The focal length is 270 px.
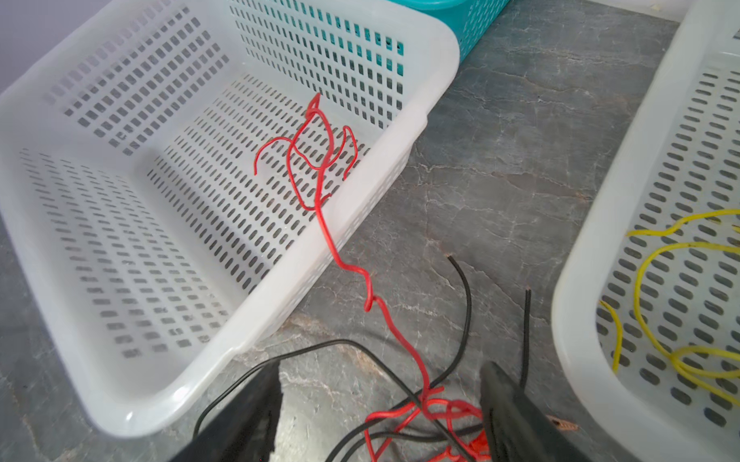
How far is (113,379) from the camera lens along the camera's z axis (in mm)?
133

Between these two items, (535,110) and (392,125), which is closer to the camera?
(392,125)

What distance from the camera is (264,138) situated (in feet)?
1.002

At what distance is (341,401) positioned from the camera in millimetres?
201

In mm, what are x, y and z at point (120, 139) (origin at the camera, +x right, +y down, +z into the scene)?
(-280, -97, 312)

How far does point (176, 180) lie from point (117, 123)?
0.085 meters

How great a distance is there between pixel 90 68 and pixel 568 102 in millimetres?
464

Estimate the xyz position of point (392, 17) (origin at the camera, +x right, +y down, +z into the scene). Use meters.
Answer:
(0.015, -0.133, 0.176)

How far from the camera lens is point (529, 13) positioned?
28.7 centimetres

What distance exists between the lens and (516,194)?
0.223 m

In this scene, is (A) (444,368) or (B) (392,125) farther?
(A) (444,368)

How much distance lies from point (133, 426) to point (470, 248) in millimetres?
215

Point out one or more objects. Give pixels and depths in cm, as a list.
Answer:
- knot (428, 408): 18.7 cm

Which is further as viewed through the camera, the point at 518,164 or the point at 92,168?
the point at 92,168

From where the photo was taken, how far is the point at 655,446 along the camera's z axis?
0.082m

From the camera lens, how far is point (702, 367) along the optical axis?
0.156 m

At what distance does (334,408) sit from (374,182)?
159 mm

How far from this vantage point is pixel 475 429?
3.27 inches
